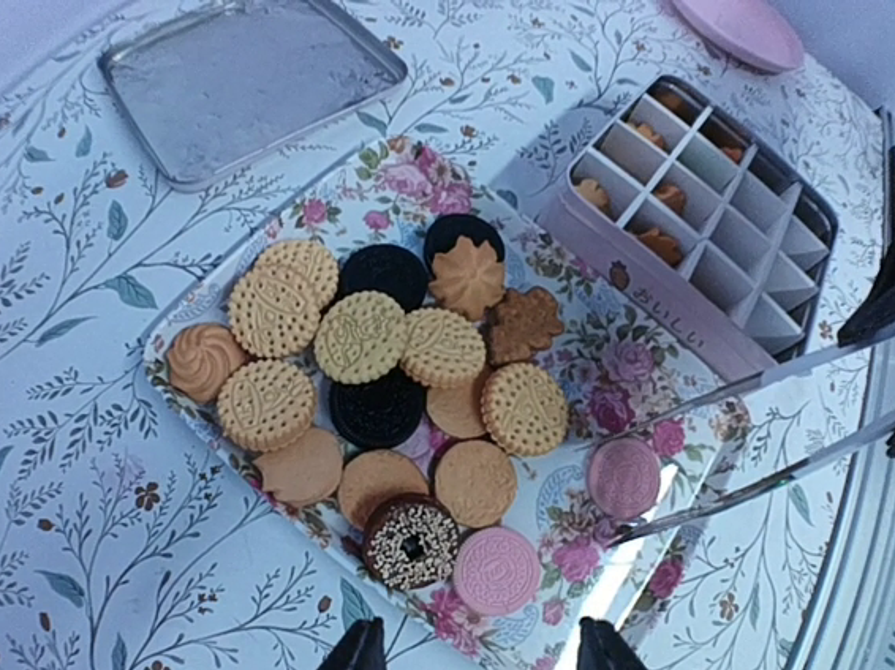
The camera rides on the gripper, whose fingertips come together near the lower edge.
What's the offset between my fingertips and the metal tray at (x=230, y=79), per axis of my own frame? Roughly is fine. The fingertips will meet the metal tray at (x=230, y=79) after a gripper-frame move of 18 centimeters to the left, 14 centimeters up and 31 centimeters forward.
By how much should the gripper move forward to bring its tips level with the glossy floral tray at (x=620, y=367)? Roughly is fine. The fingertips would draw level with the glossy floral tray at (x=620, y=367) after a forward move of 22 centimeters.
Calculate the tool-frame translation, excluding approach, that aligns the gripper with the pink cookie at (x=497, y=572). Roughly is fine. Aligning the claw with the pink cookie at (x=497, y=572) in the tool frame takes 1 centimeter to the right and 11 centimeters down.
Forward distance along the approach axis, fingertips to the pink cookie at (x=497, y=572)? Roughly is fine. Measured along the approach axis, the fingertips are short of the pink cookie at (x=497, y=572) by 12 centimeters.
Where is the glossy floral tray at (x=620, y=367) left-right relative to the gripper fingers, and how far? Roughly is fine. The horizontal offset in the image from the tool tip to the glossy floral tray at (x=620, y=367) is 8 centimeters to the right.
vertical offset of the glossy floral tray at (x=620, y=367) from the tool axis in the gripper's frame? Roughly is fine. In gripper coordinates, the vertical correction needed to align with the glossy floral tray at (x=620, y=367) is 4 centimeters down.
